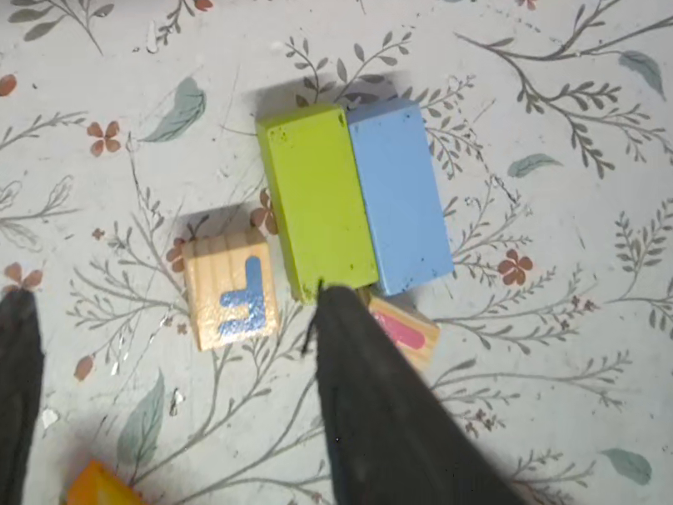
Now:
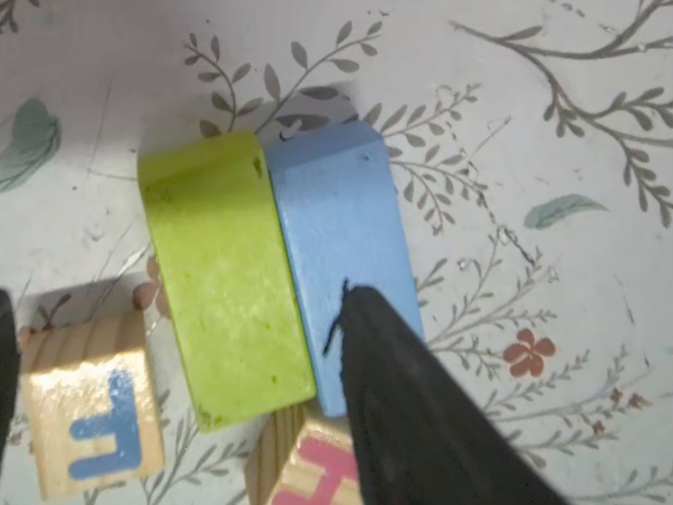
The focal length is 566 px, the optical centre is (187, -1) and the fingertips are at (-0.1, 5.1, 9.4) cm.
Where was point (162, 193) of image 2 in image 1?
[281, 136]
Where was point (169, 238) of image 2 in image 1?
[285, 168]
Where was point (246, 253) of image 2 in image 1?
[334, 180]
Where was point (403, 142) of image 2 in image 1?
[427, 113]
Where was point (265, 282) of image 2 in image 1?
[345, 201]
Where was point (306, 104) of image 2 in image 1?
[363, 86]
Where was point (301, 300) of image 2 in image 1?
[368, 215]
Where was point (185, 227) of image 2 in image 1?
[295, 161]
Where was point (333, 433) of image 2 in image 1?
[390, 310]
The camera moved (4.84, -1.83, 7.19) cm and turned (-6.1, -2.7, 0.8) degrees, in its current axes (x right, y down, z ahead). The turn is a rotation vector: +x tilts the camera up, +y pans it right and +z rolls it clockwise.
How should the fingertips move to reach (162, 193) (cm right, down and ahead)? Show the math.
Same point in image 1: (281, 136)
Lens distortion: small
With the camera's turn undone = (281, 136) rotated by (6.1, 2.7, -0.8) degrees = (308, 73)
Shift in x = 308 - 162 = 146 px
Pixels from centre = 308 - 187 = 121 px
Depth = (focal length * move right - pixels from centre * move ahead) / shift = (566 * 4.84 - 121 * 7.19) / 146 = (2739.44 - 869.99) / 146 = 1869.45 / 146 = 12.8 cm
Right of the camera: about -0.6 cm
Down from the camera: about 4.1 cm
From the fingertips = (right, down, depth) - fingertips = (-0.6, 4.1, 12.8) - (-0.1, 5.1, 9.4) = (-0.5, -1.0, 3.4) cm
Between the fingers? no
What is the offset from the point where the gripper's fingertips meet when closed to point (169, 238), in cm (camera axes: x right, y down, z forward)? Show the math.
Same point in image 1: (285, 168)
Lens distortion: small
With the camera's turn undone = (285, 168) rotated by (6.1, 2.7, -0.8) degrees = (312, 104)
Shift in x = 312 - 169 = 143 px
Pixels from centre = 312 - 187 = 125 px
Depth = (focal length * move right - pixels from centre * move ahead) / shift = (566 * 4.84 - 125 * 7.19) / 143 = (2739.44 - 898.75) / 143 = 1840.69 / 143 = 12.9 cm
Right of the camera: about -0.4 cm
Down from the camera: about 5.1 cm
From the fingertips = (right, down, depth) - fingertips = (-0.4, 5.1, 12.9) - (-0.1, 5.1, 9.4) = (-0.3, 0.0, 3.5) cm
Between the fingers? no
